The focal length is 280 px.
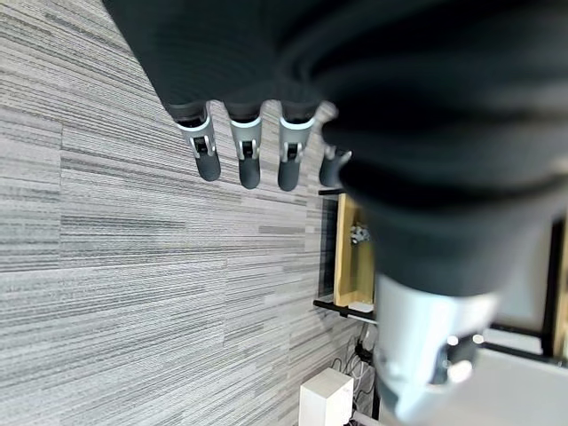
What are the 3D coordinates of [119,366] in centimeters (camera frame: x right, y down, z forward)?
(-38.2, 30.4, 61.4)

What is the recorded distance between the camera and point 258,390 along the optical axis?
0.968 m

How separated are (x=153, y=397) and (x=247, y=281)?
0.381 meters

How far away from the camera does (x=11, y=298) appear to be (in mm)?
466

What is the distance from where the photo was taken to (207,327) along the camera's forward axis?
79.5 cm

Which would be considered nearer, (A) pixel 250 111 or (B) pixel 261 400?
(A) pixel 250 111

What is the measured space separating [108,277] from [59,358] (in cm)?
16.7

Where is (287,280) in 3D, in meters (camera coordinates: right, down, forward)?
(-0.017, 0.195, 1.056)

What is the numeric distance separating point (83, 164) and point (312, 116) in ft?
1.974

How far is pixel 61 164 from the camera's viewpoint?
50.8cm

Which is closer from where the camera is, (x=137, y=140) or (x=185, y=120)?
(x=185, y=120)

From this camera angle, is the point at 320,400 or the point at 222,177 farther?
the point at 320,400

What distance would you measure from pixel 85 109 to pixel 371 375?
1.951 meters

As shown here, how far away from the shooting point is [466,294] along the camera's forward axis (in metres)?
0.069

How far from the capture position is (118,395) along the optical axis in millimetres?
615

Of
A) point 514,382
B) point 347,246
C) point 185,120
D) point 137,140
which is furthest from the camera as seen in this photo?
point 514,382

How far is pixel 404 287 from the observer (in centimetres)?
7.5

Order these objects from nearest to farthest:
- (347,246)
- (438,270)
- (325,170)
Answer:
(438,270), (325,170), (347,246)

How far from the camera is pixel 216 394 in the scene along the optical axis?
83.2cm

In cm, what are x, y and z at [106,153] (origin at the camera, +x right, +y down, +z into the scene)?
(-37.6, -15.7, 56.3)

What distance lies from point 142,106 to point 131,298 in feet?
1.416

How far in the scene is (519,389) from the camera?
1.426 m

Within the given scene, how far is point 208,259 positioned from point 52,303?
346 millimetres
